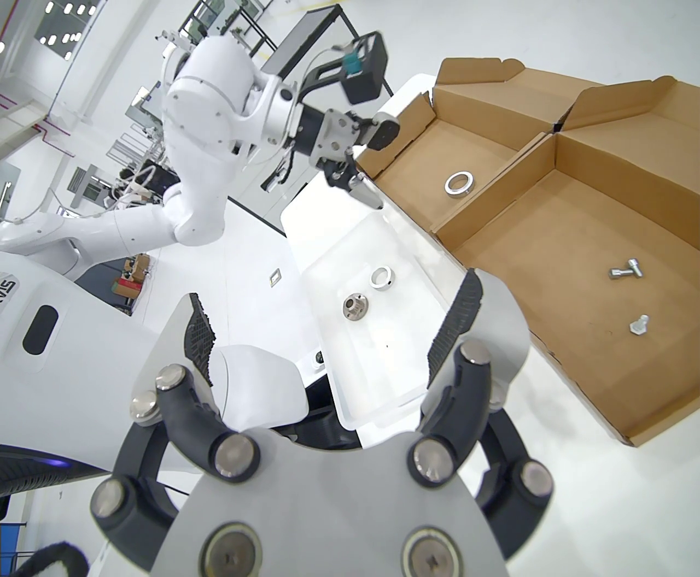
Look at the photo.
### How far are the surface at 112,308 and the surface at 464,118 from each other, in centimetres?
approximately 72.2 centimetres

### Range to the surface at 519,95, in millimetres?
approximately 468 millimetres

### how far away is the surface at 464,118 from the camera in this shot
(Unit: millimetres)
approximately 507 millimetres

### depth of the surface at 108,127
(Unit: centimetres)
approximately 527.1 centimetres

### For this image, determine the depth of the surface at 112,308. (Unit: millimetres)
approximately 405 millimetres

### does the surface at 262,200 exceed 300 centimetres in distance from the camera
no

